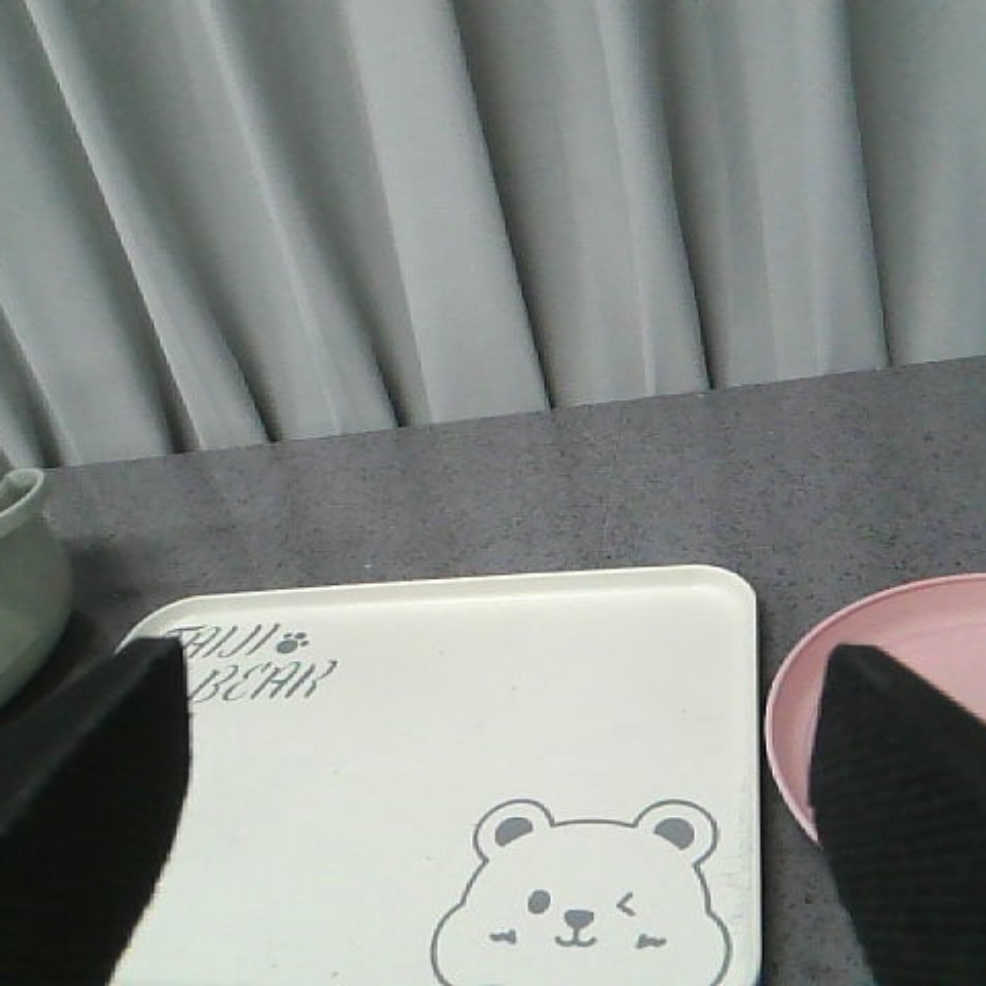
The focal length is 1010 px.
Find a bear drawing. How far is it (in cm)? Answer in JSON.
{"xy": [600, 902], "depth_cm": 40.5}
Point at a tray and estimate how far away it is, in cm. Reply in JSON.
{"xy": [463, 781], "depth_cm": 47.8}
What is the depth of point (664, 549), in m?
0.613
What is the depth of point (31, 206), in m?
0.806
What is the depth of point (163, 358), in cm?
88.7
